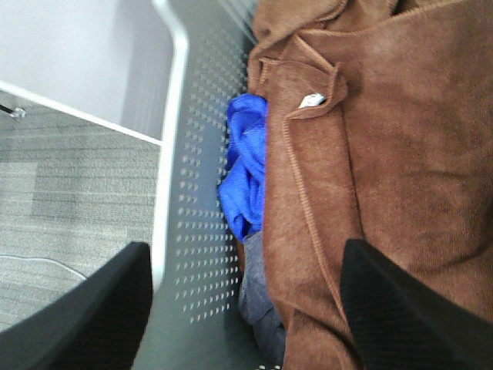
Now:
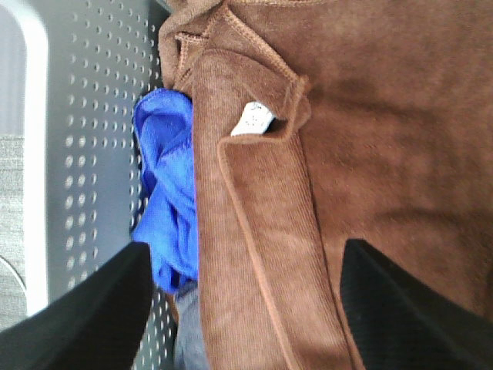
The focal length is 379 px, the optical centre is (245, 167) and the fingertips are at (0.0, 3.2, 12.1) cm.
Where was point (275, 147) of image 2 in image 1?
[323, 124]
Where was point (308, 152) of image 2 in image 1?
[348, 129]
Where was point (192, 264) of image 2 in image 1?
[258, 214]
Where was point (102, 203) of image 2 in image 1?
[202, 168]
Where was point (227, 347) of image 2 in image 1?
[280, 262]
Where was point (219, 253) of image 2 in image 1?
[278, 196]
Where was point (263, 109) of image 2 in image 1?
[316, 96]
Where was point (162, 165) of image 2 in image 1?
[243, 137]
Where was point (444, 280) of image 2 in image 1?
[449, 217]
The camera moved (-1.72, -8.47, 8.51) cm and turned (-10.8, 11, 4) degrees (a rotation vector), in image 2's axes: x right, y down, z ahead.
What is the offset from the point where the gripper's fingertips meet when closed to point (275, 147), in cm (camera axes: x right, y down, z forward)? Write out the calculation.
Same point in image 1: (323, 124)
Lens distortion: small
Without the rotation = (323, 124) rotated by (10.8, -11, -4) degrees = (245, 48)
Disparity in y = 48 - 147 = -99 px
Pixels from centre = 48 - 167 = -119 px
Depth = (focal length * move down - pixels from centre * move ahead) / disparity = (379 * (-8.47) - (-119) * 8.51) / (-99) = (-3210.13 - (-1012.69)) / (-99) = -2197.44 / (-99) = 22.2 cm
Right of the camera = (x - centre x) * depth / focal length = (275 - 245) * 22.2 / 379 = 1.8 cm
Down from the camera = (y - centre y) * depth / focal length = (147 - 167) * 22.2 / 379 = -1.2 cm
From the fingertips = (right, down, depth) - fingertips = (1.8, -1.2, 22.2) - (0.0, 3.2, 12.1) = (1.8, -4.4, 10.1) cm
Between the fingers? no
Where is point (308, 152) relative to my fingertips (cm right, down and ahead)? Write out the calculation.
Same point in image 1: (348, 129)
Lens distortion: small
Without the rotation = (348, 129) rotated by (10.8, -11, -4) degrees = (270, 52)
Disparity in y = 52 - 152 = -100 px
Pixels from centre = 52 - 167 = -115 px
Depth = (focal length * move down - pixels from centre * move ahead) / disparity = (379 * (-8.47) - (-115) * 8.51) / (-100) = (-3210.13 - (-978.65)) / (-100) = -2231.48 / (-100) = 22.3 cm
Right of the camera = (x - centre x) * depth / focal length = (308 - 245) * 22.3 / 379 = 3.7 cm
Down from the camera = (y - centre y) * depth / focal length = (152 - 167) * 22.3 / 379 = -0.9 cm
From the fingertips = (right, down, depth) - fingertips = (3.7, -0.9, 22.3) - (0.0, 3.2, 12.1) = (3.7, -4.1, 10.2) cm
Between the fingers? no
